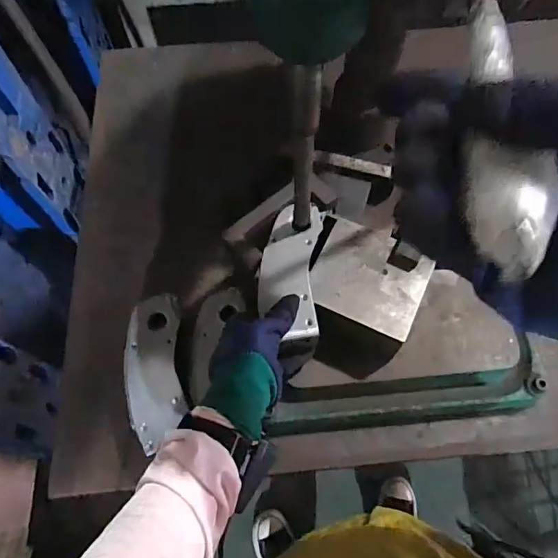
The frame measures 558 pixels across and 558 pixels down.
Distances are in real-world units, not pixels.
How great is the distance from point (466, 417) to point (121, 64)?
79.6 cm

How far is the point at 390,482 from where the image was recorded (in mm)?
1192

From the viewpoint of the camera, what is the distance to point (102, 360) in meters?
0.66

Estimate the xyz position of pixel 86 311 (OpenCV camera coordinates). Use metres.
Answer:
(-0.278, 0.046, 0.675)

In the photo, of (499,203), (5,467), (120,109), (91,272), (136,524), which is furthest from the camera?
(5,467)

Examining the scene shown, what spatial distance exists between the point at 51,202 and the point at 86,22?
44.7cm

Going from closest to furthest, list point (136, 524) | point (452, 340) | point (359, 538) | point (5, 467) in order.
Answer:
point (136, 524)
point (359, 538)
point (452, 340)
point (5, 467)

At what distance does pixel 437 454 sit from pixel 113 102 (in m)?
0.76

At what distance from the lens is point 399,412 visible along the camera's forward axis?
574mm

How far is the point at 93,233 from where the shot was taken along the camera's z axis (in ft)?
2.33

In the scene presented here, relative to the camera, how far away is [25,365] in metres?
0.80

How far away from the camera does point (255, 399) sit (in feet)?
1.41

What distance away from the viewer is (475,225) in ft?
0.60

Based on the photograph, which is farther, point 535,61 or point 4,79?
point 535,61

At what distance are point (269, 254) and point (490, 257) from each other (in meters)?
0.37

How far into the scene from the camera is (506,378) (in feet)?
1.87

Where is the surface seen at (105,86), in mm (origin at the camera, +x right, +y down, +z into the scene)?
(-307, -340, 820)

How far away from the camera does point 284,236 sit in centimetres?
54.7

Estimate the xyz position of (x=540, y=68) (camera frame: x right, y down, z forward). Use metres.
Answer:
(0.616, -0.496, 1.059)

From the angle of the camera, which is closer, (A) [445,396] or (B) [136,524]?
(B) [136,524]

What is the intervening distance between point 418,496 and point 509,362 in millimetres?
785

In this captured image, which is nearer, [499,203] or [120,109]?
[499,203]

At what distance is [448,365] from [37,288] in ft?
2.91
